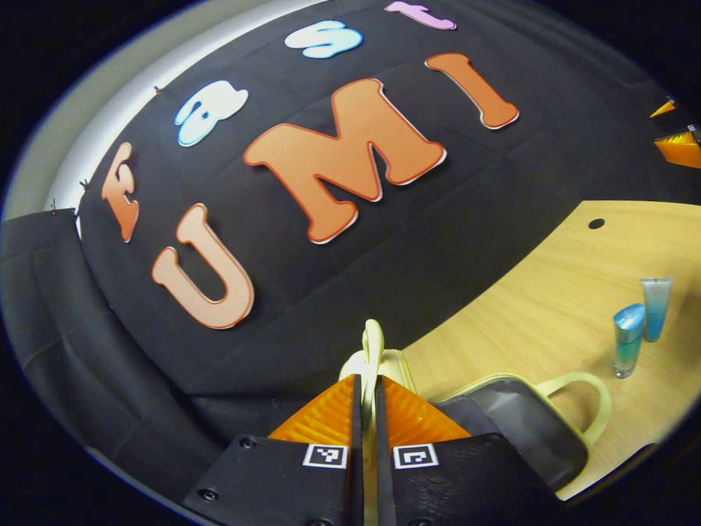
the surface at (292, 350) camera distance (centimetres) = 61.9
the surface at (543, 197) range from camera (centimetres) = 53.8
estimated depth of the surface at (173, 385) (centimetres) = 56.4
the surface at (329, 279) observed depth (centimetres) = 58.6
the surface at (304, 325) z distance from camera (centimetres) = 60.7
distance from camera to the surface at (265, 392) (centimetres) = 63.5
the surface at (354, 100) camera depth (centimetres) = 48.4
